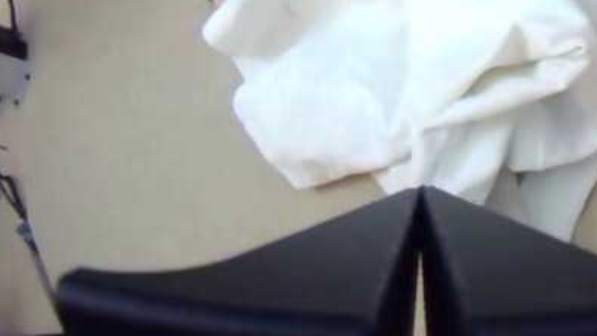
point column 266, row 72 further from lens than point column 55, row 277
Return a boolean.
False
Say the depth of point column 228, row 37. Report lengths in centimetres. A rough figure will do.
28
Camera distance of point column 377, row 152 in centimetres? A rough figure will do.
23
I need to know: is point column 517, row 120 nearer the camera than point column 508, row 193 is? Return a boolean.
True
